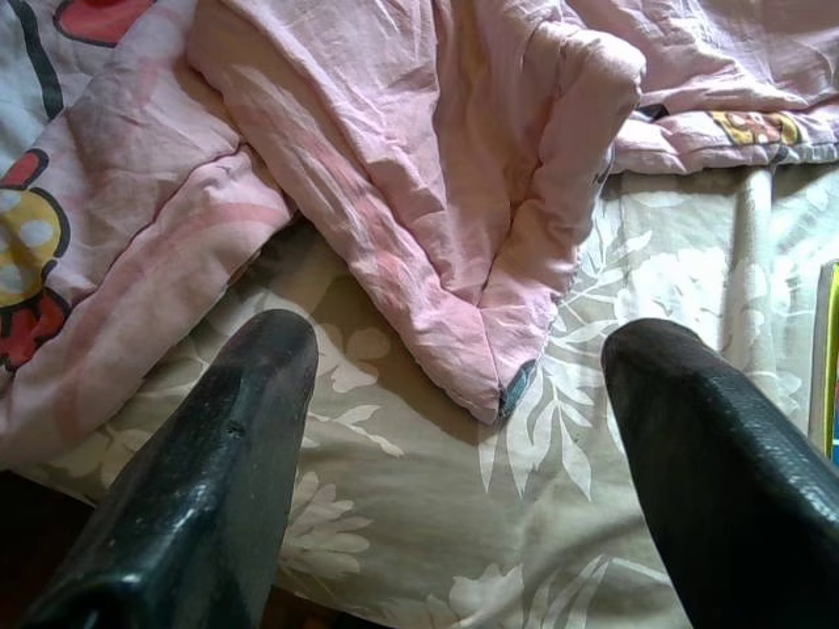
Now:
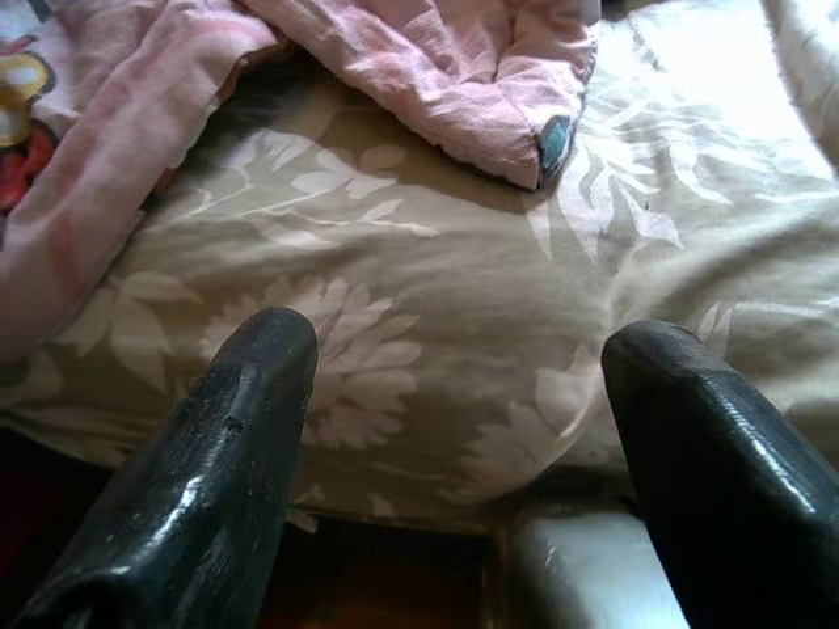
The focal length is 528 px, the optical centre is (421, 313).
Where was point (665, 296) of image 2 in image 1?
[565, 542]
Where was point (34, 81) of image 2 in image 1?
[49, 241]
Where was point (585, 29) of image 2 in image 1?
[574, 249]
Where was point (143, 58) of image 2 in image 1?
[160, 235]
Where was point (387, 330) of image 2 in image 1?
[345, 525]
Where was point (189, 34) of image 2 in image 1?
[208, 220]
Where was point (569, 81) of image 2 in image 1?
[545, 314]
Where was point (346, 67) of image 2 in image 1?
[353, 264]
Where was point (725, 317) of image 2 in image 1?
[602, 568]
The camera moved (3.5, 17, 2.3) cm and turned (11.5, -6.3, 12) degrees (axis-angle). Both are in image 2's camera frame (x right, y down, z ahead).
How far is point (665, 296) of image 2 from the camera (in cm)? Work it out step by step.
Match in image 1: (565, 542)
Lens distortion: small
Corrected for the turn = (565, 542) rotated by (-11.5, 6.3, -12) degrees = (715, 646)
Shift in y = 646 - 296 = 350 px
Pixels from centre = 646 - 313 = 333 px
Depth = (focal length * move down - pixels from centre * move ahead) / shift = (528 * 17 - 333 * 2.3) / 350 = (8976 - 765.9) / 350 = 8210.1 / 350 = 23.5 cm
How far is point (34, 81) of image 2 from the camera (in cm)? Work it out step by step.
Match in image 1: (49, 241)
Lens distortion: small
Corrected for the turn = (49, 241) rotated by (-11.5, 6.3, -12) degrees = (132, 416)
Shift in y = 416 - 81 = 335 px
Pixels from centre = 416 - 313 = 103 px
Depth = (focal length * move down - pixels from centre * move ahead) / shift = (528 * 17 - 103 * 2.3) / 335 = (8976 - 236.9) / 335 = 8739.1 / 335 = 26.1 cm
